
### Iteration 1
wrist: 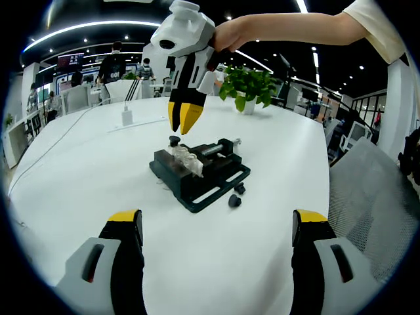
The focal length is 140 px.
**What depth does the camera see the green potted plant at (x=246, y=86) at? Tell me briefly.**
Around 68.0 centimeters.

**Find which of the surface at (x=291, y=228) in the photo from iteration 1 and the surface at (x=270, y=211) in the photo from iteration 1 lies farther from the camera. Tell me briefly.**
I think the surface at (x=270, y=211) in the photo from iteration 1.

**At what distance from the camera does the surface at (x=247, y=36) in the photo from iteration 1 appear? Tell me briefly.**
16.3 centimeters.


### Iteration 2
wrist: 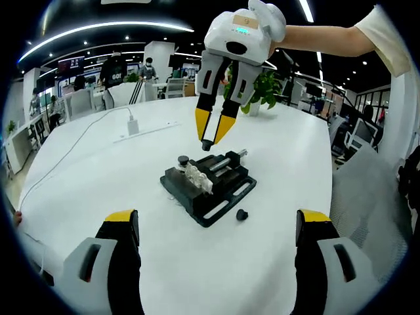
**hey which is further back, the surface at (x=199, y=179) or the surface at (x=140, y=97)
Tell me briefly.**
The farther one is the surface at (x=140, y=97).

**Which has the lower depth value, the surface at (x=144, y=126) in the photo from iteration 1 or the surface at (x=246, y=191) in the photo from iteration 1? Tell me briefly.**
That would be the surface at (x=246, y=191) in the photo from iteration 1.

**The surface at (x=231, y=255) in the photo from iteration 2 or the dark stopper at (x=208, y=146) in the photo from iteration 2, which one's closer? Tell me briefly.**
The surface at (x=231, y=255) in the photo from iteration 2 is in front.

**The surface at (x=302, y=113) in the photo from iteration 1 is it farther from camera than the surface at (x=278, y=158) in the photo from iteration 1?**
yep

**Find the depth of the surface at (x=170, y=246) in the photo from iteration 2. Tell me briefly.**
About 14.9 centimeters.

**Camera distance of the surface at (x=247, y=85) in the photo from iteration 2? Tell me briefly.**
The camera is 16.8 centimeters from the surface at (x=247, y=85) in the photo from iteration 2.

